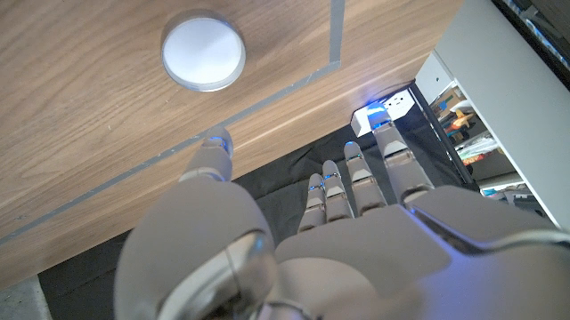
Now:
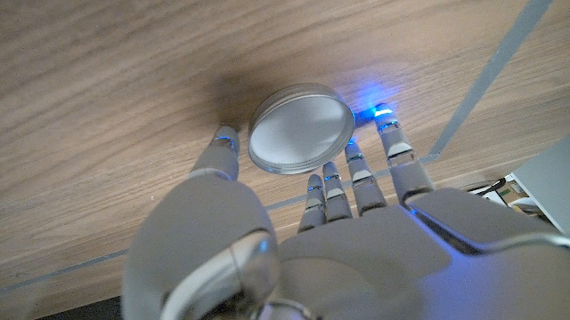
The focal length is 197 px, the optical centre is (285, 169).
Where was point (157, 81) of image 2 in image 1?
[72, 20]
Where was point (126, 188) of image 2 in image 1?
[83, 119]
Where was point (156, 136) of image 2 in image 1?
[90, 68]
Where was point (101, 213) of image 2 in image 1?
[71, 147]
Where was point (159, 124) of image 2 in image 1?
[88, 57]
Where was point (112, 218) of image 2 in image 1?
[83, 151]
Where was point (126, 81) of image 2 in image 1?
[48, 23]
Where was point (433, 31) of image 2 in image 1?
out of view
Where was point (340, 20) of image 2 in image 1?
out of view
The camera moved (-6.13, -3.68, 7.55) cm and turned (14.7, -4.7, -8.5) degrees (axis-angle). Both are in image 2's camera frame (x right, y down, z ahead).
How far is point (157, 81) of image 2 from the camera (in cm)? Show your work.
In image 1: (72, 20)
Lens distortion: small, but non-square pixels can throw off triangulation
Estimated depth ≈ 10.5 cm
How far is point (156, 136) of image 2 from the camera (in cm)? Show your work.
In image 1: (90, 68)
Lens distortion: small, but non-square pixels can throw off triangulation
Estimated depth ≈ 13.2 cm
